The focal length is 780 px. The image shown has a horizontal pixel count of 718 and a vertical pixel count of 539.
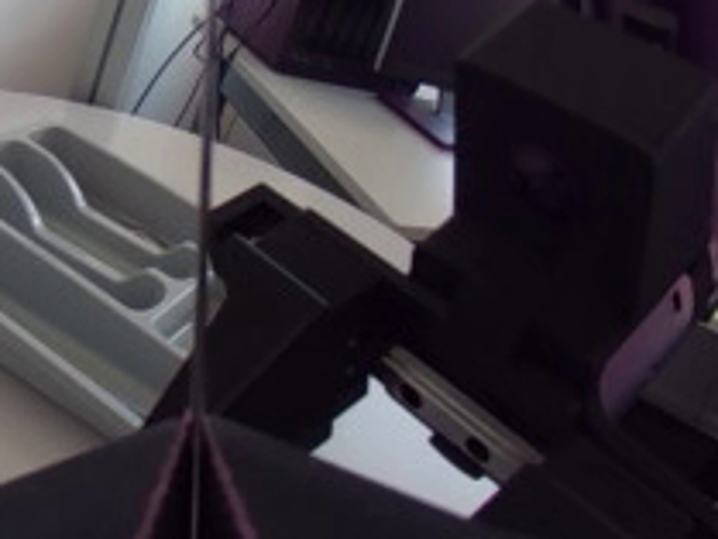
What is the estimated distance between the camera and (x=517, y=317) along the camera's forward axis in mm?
149

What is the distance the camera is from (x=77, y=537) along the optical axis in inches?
2.33

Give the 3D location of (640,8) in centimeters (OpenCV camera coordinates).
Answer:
(6.5, -5.6, 16.1)

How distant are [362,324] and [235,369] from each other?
31mm

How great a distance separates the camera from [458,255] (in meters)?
0.160

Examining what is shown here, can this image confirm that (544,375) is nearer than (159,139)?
Yes

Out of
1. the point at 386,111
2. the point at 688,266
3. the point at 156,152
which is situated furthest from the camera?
the point at 386,111

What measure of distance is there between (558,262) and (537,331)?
0.046ft

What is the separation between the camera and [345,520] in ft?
0.208

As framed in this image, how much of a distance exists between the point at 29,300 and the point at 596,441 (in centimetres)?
50.5

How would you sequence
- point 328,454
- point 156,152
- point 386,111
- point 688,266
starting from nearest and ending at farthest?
1. point 688,266
2. point 328,454
3. point 156,152
4. point 386,111

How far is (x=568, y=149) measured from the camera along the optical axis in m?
0.128

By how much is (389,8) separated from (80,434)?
93.2 cm

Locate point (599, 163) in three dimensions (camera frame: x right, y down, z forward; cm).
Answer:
(4.1, -1.7, 12.5)

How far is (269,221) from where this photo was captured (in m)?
0.190

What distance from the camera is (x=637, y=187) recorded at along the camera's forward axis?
0.400 feet

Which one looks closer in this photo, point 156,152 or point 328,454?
point 328,454

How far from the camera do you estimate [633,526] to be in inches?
5.20

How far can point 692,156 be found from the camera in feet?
0.416

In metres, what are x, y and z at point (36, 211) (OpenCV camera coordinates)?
(-0.272, -0.049, 0.618)

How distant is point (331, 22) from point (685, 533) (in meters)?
1.337

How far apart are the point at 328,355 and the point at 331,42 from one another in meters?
1.306
